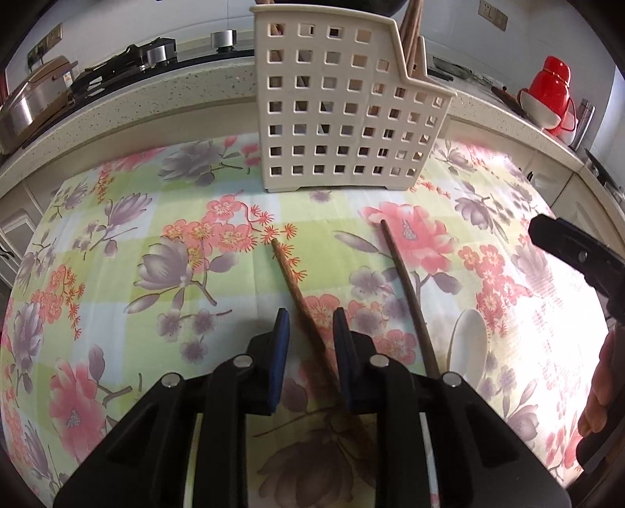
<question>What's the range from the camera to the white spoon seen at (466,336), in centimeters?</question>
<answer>11.0 centimeters.</answer>
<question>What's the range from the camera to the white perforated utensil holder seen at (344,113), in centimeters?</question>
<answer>14.2 centimeters.</answer>
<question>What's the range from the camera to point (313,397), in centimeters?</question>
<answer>11.0 centimeters.</answer>
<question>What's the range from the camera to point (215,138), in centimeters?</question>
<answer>25.1 centimeters.</answer>
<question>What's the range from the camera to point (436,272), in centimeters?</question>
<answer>16.2 centimeters.</answer>
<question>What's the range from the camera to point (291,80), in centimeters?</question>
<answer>11.8 centimeters.</answer>
